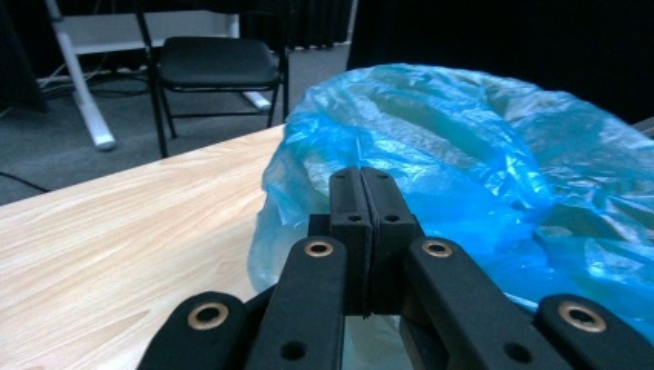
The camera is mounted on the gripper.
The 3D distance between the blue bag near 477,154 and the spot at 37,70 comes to 2049 millimetres.
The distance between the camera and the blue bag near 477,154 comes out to 169 millimetres.
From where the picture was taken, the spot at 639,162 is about 185 millimetres away.
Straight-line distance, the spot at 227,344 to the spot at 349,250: 37 millimetres.
